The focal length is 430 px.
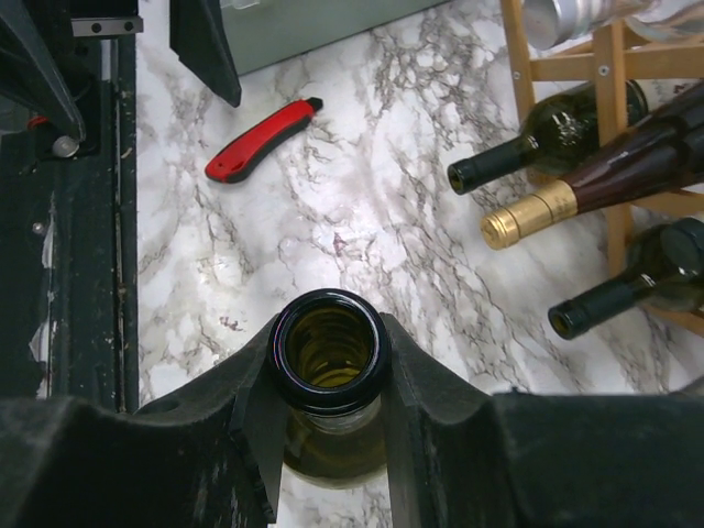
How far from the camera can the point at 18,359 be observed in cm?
40.7

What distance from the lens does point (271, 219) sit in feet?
1.51

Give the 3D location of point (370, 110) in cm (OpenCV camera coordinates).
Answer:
(1.7, -18.6, 51.1)

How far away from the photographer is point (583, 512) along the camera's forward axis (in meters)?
0.03

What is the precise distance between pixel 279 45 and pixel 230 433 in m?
0.52

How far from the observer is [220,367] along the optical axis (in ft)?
0.32

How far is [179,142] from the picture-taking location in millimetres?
497

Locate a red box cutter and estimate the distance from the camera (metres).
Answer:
(262, 139), 0.474 metres

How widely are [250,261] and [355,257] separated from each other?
10.8 cm

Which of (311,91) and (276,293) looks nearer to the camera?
(276,293)

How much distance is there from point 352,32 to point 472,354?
0.42 meters

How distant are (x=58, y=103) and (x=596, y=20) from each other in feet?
0.94

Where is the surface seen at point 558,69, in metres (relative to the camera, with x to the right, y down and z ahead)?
(0.180, -0.175, 0.378)

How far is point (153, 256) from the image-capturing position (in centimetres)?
44.6

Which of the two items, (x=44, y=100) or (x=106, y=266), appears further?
(x=106, y=266)

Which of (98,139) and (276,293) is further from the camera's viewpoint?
(98,139)

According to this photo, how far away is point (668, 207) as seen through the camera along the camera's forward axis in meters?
0.32

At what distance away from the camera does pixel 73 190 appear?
1.557 ft
